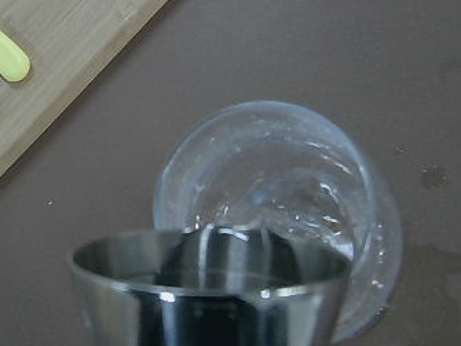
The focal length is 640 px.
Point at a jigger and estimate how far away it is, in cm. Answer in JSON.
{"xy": [212, 320], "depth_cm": 17.4}
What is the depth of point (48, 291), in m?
0.409
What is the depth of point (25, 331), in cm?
40.7
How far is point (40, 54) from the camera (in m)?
0.444
